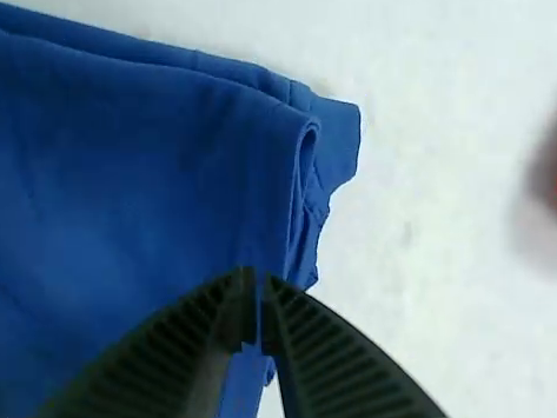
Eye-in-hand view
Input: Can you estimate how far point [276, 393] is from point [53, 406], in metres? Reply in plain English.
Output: Going straight from point [53, 406] to point [276, 393] covers 0.134 metres.
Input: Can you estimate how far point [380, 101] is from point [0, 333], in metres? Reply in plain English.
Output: Going straight from point [0, 333] to point [380, 101] covers 0.171 metres.
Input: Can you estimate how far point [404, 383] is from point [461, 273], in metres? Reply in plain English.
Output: Going straight from point [461, 273] to point [404, 383] covers 0.122 metres.
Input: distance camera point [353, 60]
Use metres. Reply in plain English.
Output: Point [353, 60] lies at roughly 0.200 metres from the camera.
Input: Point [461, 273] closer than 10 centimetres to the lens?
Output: No
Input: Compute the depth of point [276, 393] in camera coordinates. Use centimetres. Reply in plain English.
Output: From where the picture was taken, point [276, 393] is about 20.8 centimetres away.
